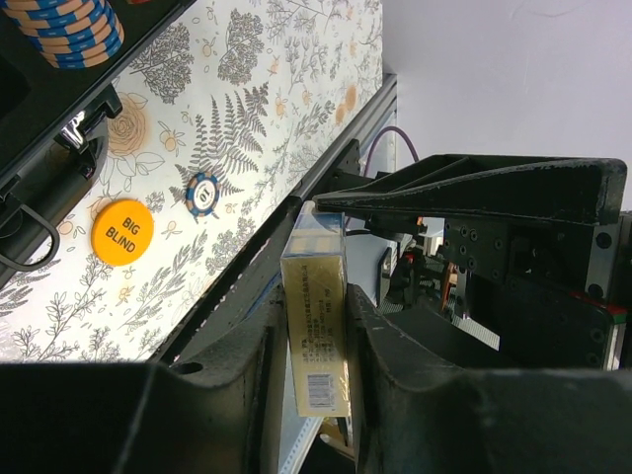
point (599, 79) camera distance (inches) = 23.2
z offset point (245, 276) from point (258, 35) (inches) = 3.3
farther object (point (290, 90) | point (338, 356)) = point (290, 90)
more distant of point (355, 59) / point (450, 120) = point (450, 120)
